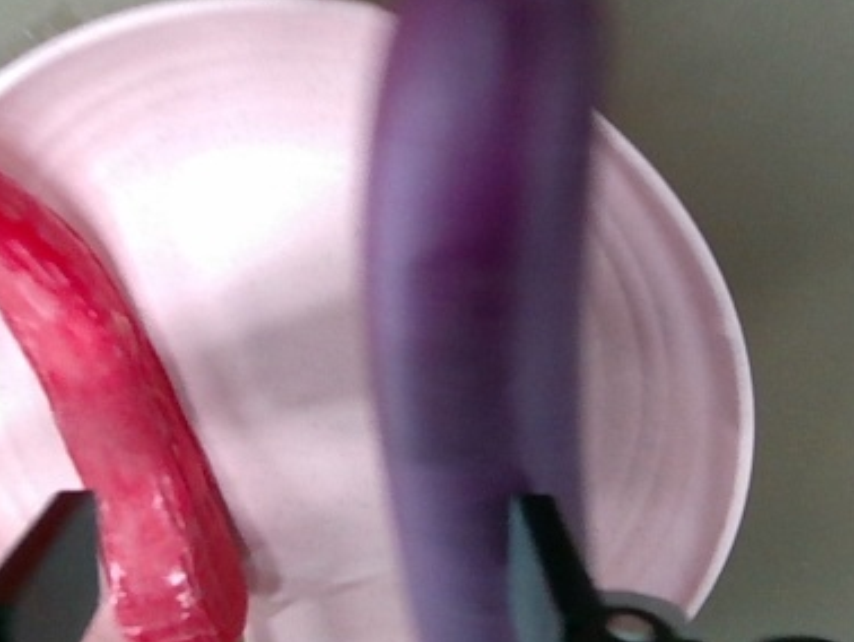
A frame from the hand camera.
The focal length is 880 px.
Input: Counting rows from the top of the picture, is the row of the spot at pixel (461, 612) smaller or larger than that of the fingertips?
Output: larger
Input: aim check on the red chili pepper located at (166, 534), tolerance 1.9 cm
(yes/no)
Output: no
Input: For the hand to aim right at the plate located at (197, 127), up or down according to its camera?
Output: up
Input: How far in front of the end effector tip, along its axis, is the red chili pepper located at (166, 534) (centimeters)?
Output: approximately 3.2 cm
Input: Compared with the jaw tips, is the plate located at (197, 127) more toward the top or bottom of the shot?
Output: top
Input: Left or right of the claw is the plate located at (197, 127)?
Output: left
